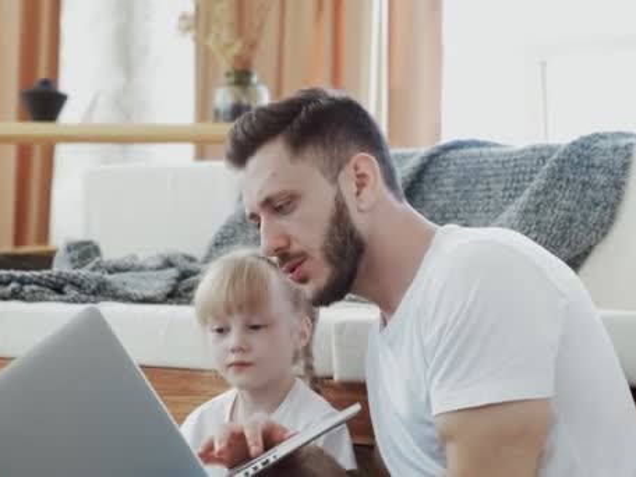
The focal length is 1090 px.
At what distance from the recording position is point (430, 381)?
3.33 ft

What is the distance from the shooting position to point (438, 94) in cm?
273

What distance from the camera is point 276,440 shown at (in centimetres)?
122

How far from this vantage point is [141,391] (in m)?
1.07

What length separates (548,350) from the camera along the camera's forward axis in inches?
37.9

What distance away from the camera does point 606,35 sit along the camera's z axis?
2.60 m

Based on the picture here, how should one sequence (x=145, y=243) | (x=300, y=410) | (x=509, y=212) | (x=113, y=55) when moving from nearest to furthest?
(x=300, y=410) → (x=509, y=212) → (x=145, y=243) → (x=113, y=55)

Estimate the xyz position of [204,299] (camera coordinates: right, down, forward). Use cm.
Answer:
(-15, 8, 144)

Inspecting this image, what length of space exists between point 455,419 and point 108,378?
0.35m

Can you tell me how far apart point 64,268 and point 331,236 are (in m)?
1.23

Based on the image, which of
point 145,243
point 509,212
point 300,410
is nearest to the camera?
point 300,410

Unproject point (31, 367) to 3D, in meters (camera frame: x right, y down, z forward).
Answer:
(-0.29, 0.13, 1.09)

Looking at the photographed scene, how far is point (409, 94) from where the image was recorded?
2734mm

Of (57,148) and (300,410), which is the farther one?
(57,148)

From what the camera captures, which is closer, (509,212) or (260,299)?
(260,299)

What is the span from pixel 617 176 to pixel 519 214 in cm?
17

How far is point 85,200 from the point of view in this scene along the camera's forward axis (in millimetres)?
2484

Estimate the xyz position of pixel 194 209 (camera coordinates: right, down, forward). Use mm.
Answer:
(-266, -62, 2352)

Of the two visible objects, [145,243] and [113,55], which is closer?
[145,243]

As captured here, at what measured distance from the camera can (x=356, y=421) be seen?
4.58 feet

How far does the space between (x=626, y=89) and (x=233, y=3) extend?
1.03 meters

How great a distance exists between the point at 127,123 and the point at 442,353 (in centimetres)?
183

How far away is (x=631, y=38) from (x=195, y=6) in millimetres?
1154
